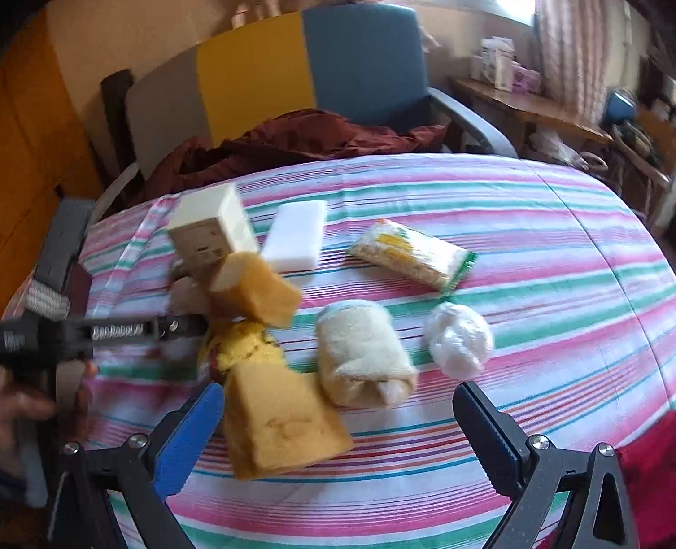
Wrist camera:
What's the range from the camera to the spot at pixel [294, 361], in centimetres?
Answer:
around 20.4 cm
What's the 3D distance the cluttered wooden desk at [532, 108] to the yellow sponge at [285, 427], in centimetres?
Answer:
around 100.4 cm
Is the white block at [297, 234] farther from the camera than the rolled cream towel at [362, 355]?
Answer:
yep
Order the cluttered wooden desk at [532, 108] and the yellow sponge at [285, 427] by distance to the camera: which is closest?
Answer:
the yellow sponge
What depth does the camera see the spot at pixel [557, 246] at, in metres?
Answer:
around 0.248 m
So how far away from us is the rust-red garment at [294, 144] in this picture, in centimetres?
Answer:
around 48.8 cm
